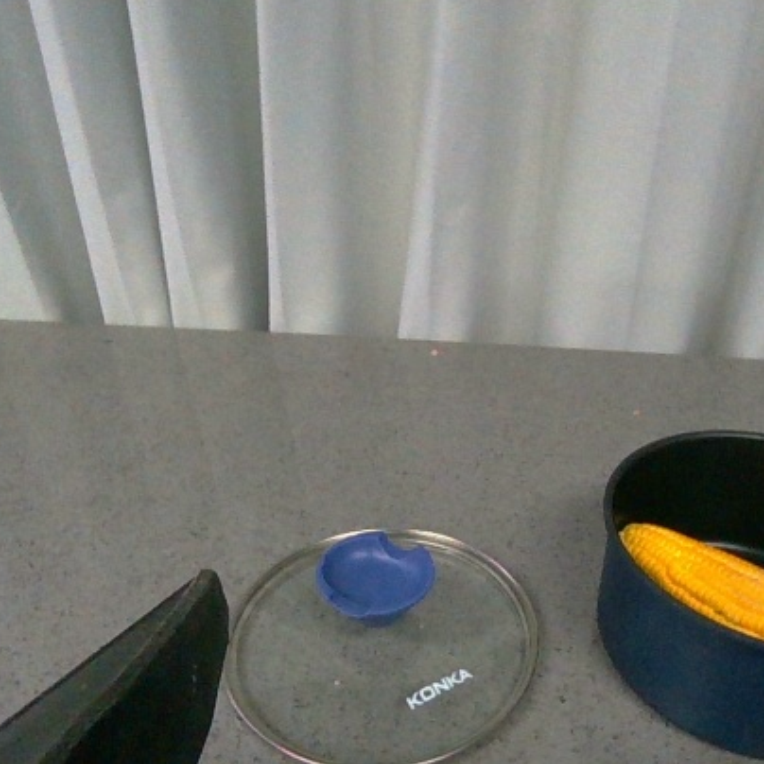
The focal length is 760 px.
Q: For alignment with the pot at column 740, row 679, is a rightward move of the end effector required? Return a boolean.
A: true
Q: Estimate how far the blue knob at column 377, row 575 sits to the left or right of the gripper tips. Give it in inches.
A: 1.9 inches left
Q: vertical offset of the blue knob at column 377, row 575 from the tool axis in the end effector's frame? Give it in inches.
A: 7.3 inches down
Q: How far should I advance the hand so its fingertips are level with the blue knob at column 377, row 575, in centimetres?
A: 22.8 centimetres
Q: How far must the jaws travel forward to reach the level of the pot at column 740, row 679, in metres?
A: 0.153 metres
